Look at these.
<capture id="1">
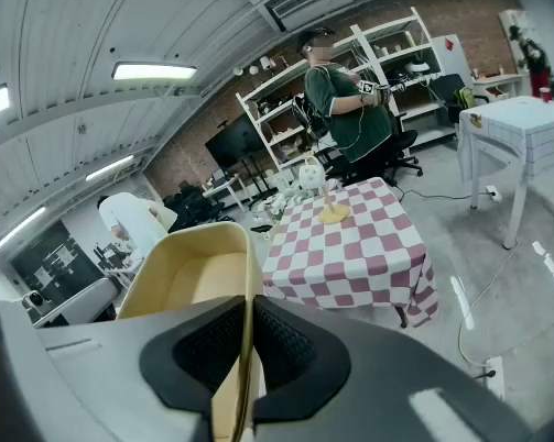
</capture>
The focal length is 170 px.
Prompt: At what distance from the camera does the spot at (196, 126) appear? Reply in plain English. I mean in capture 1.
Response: Approximately 329 centimetres.

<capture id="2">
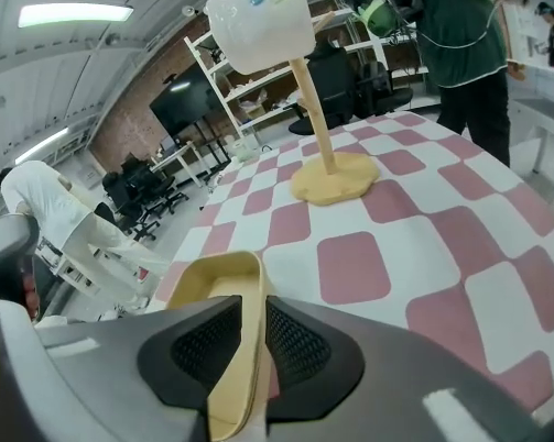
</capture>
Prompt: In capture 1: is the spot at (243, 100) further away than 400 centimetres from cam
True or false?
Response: False.

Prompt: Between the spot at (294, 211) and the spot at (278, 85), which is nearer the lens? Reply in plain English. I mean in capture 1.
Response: The spot at (294, 211) is closest.

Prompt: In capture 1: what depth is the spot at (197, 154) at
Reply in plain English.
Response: Somewhere near 369 centimetres.

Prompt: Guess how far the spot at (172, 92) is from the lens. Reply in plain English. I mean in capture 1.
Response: The depth is 202 centimetres.

